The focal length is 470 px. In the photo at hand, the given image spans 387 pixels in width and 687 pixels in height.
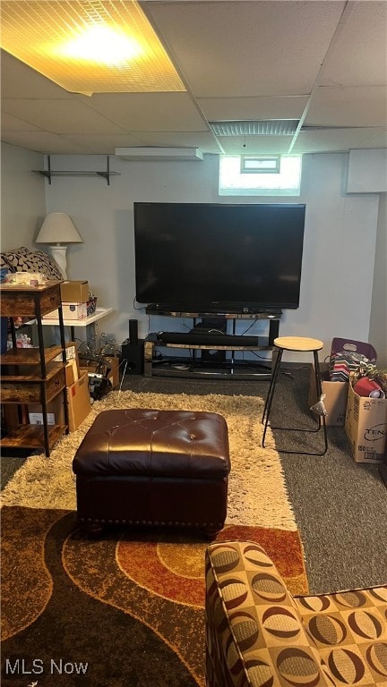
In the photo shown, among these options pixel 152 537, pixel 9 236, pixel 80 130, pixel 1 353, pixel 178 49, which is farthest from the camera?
pixel 9 236

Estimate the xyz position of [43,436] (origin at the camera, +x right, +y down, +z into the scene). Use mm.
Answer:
(-938, 585, 2920)

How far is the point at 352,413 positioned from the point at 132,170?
3.14 metres

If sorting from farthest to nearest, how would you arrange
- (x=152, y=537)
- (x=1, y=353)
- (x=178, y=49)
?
(x=1, y=353) → (x=152, y=537) → (x=178, y=49)

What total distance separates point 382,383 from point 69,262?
3.34 meters

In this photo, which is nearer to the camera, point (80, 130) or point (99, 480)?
point (99, 480)

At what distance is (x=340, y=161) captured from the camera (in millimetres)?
4363

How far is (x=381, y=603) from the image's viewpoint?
1.30 m

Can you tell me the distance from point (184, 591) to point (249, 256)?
10.1 feet

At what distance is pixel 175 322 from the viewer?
488 cm

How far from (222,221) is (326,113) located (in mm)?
1583

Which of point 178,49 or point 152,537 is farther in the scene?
point 152,537

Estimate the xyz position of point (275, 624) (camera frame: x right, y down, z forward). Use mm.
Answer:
(168, 576, 956)

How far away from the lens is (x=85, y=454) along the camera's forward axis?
6.82 ft

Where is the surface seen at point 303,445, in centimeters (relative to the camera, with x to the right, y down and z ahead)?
(73, 67, 310)

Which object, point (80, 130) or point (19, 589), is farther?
point (80, 130)

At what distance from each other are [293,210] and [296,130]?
945 millimetres

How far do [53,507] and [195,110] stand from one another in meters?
2.35

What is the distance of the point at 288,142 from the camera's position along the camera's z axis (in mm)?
3779

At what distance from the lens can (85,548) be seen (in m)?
2.08

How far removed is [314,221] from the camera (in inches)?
179

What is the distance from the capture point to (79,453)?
6.88 feet

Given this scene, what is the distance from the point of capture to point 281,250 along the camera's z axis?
14.0ft
